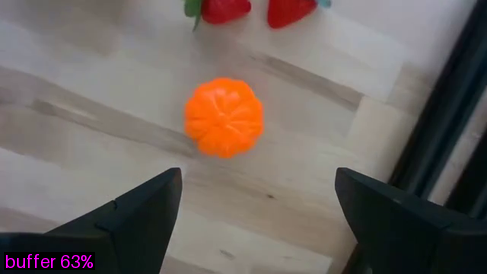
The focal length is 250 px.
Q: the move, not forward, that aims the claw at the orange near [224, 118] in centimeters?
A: 2.1 left; 1.4 up
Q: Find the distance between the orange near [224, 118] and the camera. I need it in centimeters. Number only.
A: 14.7
